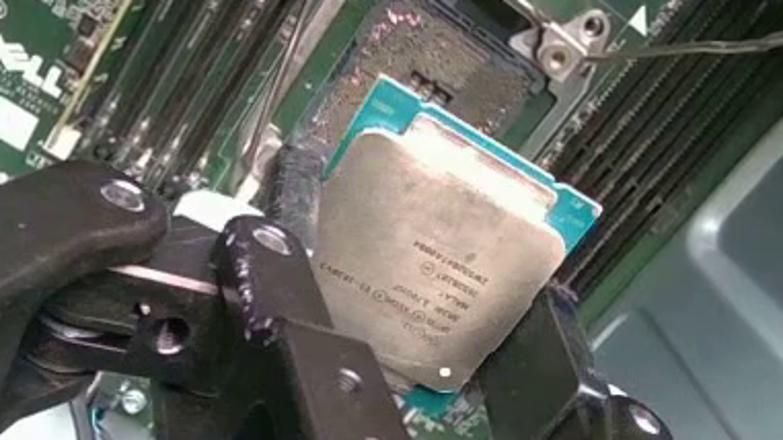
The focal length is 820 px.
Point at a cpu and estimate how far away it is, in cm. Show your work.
Location: (436, 241)
Opposite edges: (322, 180), (522, 313)
Apparent size = √((522 - 322)² + (313 - 180)²) = 240 px
Physical size ≈ 4.3 cm
Distance = focal length × physical size / apparent size = 820 × 4.3 / 240 = 14.7 cm
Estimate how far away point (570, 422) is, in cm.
12.2
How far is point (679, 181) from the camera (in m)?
0.246
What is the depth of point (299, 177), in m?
0.138
